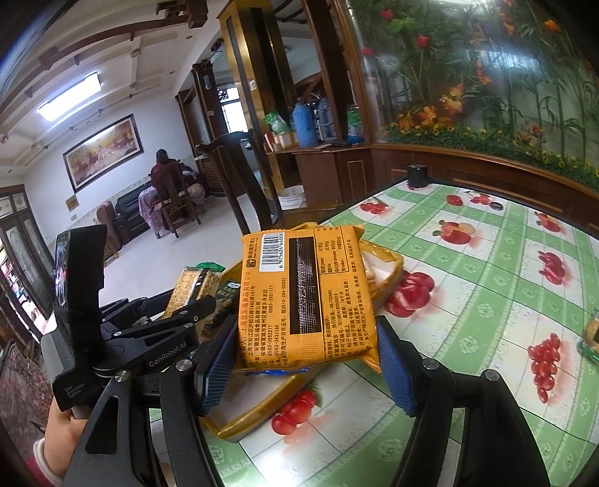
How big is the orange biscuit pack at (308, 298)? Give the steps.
Actual size ≈ 6.6 cm
Edge pixels: (239, 303), (369, 294)
Size in the image = √((369 - 239)² + (303 - 294)²) = 130 px
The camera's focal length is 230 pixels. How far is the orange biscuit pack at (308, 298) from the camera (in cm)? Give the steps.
Depth = focal length · actual size / size in the image = 230 · 6.6 / 130 = 11.7 cm
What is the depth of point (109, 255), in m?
2.95
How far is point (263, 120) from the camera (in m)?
1.80
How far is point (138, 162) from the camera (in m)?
3.49
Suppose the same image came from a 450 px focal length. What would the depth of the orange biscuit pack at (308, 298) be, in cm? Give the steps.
Depth = focal length · actual size / size in the image = 450 · 6.6 / 130 = 22.8 cm
